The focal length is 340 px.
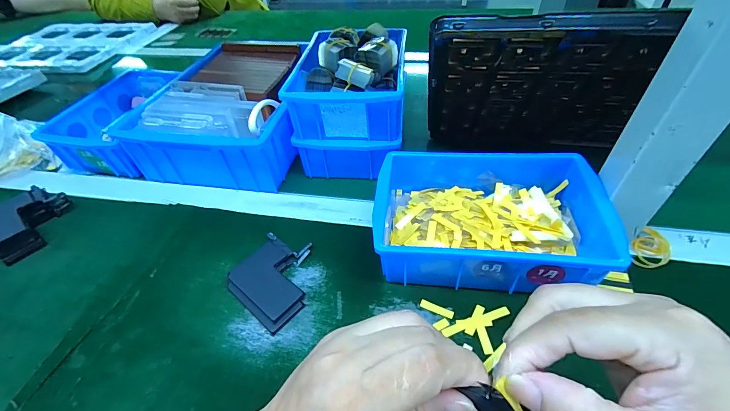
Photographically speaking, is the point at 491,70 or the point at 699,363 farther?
the point at 491,70

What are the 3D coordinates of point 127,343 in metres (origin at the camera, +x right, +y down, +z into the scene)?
(-0.211, 0.123, 0.300)

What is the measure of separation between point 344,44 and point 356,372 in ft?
1.253

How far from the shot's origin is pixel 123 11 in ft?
3.306

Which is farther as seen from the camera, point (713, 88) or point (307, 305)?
point (307, 305)

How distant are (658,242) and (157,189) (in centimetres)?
57.8

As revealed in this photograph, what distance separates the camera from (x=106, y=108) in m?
0.545

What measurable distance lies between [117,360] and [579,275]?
1.288ft

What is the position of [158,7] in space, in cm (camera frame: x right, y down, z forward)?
(-60.2, -57.8, 98.4)

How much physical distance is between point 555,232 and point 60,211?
1.874 ft

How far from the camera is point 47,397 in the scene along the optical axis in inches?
10.59

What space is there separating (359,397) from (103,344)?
0.938 ft

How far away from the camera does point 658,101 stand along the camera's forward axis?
243mm

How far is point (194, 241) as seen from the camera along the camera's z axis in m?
0.374

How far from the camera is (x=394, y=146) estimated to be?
1.285ft

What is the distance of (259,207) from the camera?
0.413 meters

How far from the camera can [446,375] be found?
13.5cm

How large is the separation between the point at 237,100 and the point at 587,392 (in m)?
0.467

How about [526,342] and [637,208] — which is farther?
[637,208]

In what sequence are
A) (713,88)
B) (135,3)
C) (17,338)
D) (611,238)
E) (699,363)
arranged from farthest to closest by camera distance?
(135,3) → (17,338) → (611,238) → (713,88) → (699,363)

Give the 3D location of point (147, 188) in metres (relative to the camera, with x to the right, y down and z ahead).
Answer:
(-0.290, -0.023, 0.450)

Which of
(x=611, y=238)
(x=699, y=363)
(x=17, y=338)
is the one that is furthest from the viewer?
(x=17, y=338)

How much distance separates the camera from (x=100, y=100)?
538mm
